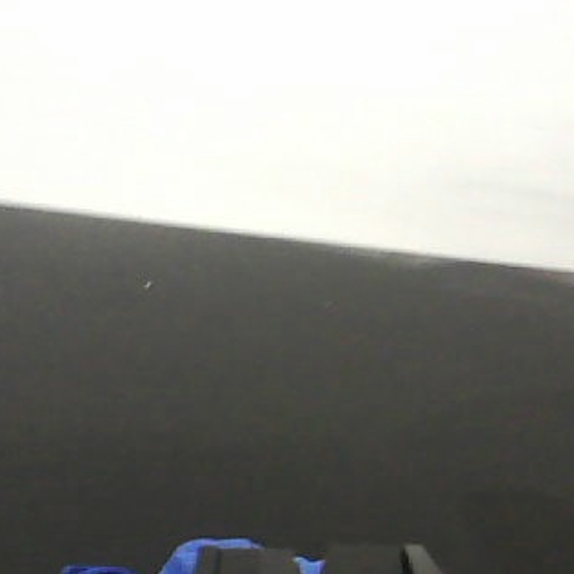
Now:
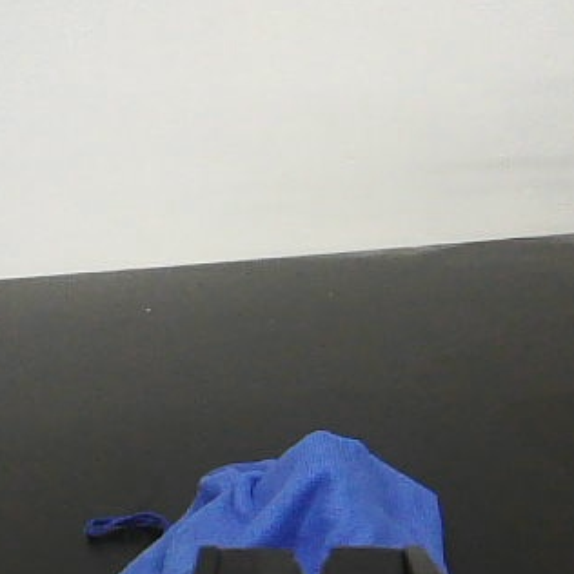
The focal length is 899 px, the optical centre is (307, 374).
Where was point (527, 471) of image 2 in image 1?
out of view
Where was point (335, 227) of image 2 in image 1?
[345, 220]
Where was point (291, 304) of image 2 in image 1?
[288, 308]
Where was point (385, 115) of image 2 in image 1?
[419, 124]
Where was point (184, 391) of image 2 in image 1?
[171, 406]
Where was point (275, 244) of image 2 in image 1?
[283, 223]
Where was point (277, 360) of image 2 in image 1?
[264, 384]
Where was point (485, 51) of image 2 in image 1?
[532, 84]
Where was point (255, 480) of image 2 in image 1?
out of view
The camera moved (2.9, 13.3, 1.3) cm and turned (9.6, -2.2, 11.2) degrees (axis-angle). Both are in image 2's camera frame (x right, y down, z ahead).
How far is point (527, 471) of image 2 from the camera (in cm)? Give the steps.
In image 1: out of view, so can't triangulate
Depth by eye ≈ 48.8 cm
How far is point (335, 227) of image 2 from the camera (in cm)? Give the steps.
In image 1: (345, 220)
Lens distortion: small
Corrected for the turn = (345, 220) rotated by (-9.6, 2.2, -11.2) degrees = (363, 363)
Parallax in y = 363 - 227 = 136 px
Pixels from centre = 363 - 374 = -11 px
Depth = (focal length × move down - pixels from centre × move ahead) / parallax = (899 × 13.3 - (-11) × 1.3) / 136 = (11956.7 - (-14.3)) / 136 = 11971 / 136 = 88.0 cm
